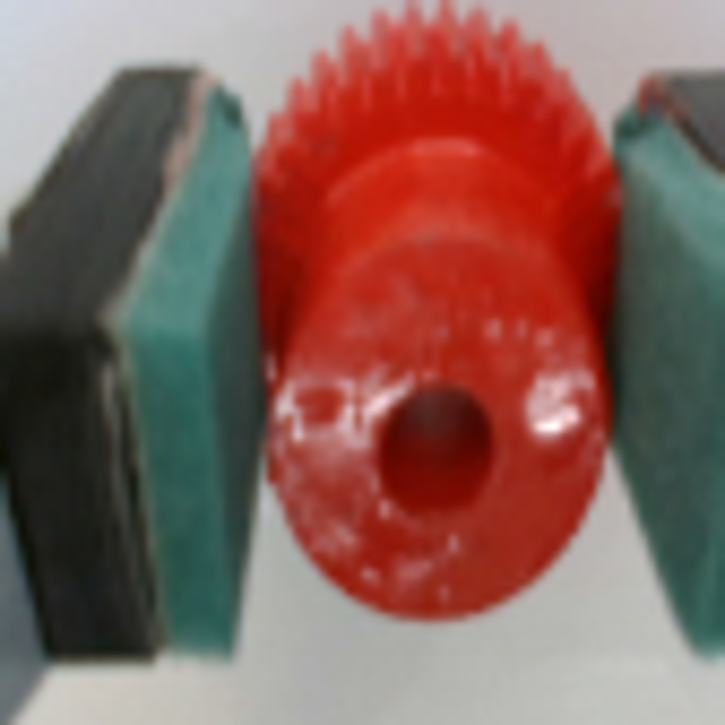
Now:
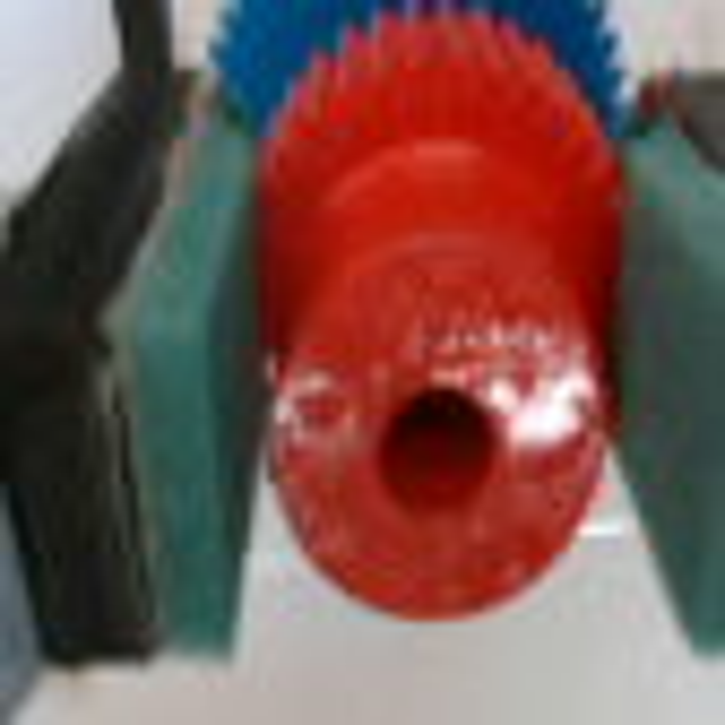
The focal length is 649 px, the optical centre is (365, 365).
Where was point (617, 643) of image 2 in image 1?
out of view
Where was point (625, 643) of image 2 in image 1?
out of view
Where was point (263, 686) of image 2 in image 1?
out of view
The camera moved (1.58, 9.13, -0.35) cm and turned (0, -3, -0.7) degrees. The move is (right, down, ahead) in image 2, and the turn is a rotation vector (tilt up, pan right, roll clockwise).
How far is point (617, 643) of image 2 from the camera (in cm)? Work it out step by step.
In image 1: out of view, so can't triangulate
Estimated depth: about 33.6 cm
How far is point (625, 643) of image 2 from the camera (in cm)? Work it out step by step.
In image 1: out of view, so can't triangulate
Estimated depth: about 33.6 cm
